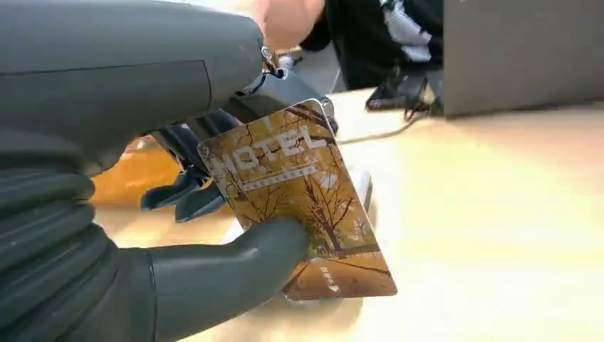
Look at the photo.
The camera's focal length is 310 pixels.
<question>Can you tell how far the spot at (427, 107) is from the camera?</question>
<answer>15.5 inches</answer>
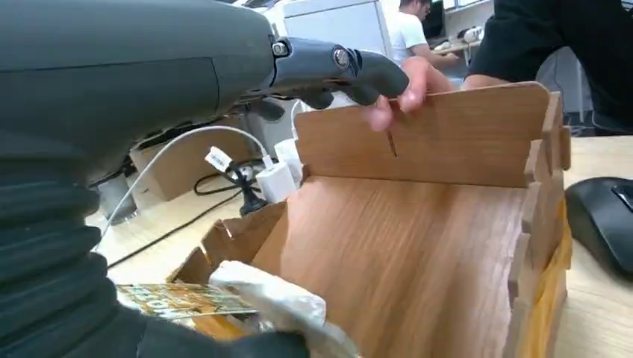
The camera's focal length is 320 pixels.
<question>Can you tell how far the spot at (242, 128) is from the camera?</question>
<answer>31.3 inches</answer>
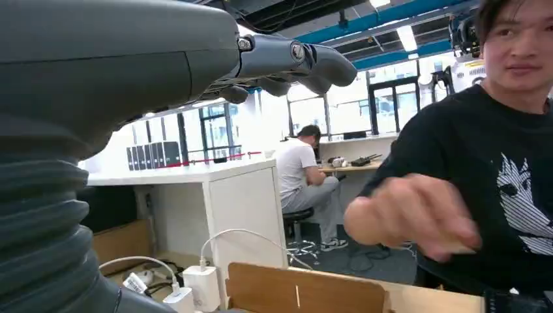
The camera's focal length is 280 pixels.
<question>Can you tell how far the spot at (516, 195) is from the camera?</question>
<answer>18.3 inches</answer>
